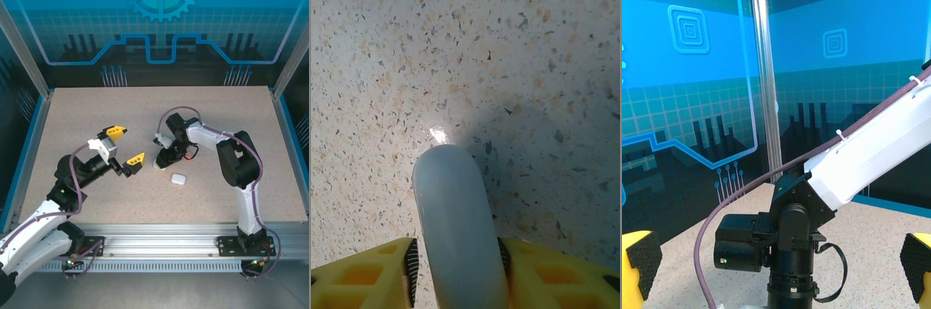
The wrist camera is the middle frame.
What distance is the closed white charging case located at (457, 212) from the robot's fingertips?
Distance is 2.9 centimetres.

